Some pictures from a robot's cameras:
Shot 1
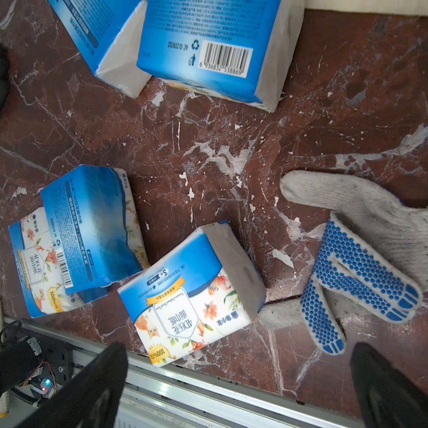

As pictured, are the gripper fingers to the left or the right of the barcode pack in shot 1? right
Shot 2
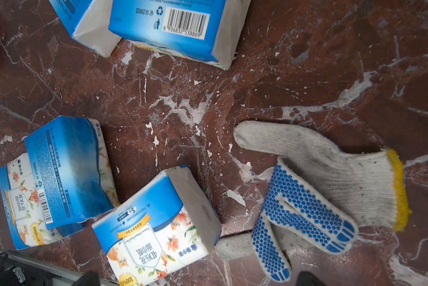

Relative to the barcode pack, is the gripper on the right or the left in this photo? right
